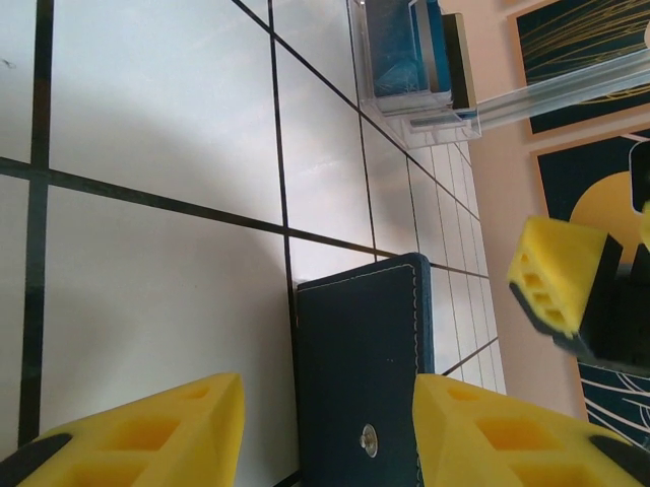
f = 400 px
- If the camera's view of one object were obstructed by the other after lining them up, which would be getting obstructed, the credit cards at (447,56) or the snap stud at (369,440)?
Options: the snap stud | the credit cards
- the credit cards
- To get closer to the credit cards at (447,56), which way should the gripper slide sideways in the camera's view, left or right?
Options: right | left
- right
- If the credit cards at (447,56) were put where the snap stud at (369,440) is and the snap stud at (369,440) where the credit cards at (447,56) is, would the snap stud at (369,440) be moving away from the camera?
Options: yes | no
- yes
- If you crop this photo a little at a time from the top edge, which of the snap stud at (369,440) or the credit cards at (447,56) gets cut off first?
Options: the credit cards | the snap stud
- the credit cards
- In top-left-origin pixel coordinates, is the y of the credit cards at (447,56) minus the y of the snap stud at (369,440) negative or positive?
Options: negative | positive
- negative
